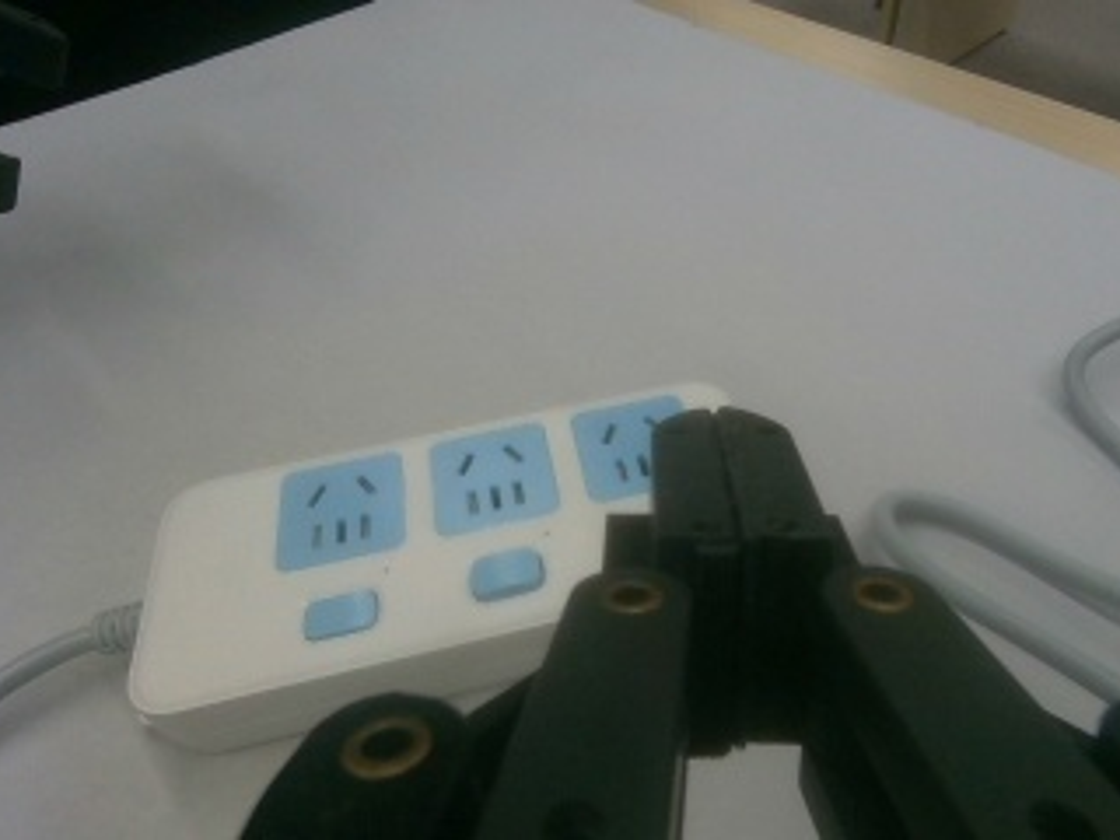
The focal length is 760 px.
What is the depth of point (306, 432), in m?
0.268
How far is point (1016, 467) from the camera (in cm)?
24.7
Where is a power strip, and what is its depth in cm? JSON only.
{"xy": [365, 572], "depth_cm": 19.4}
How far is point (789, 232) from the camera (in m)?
0.335
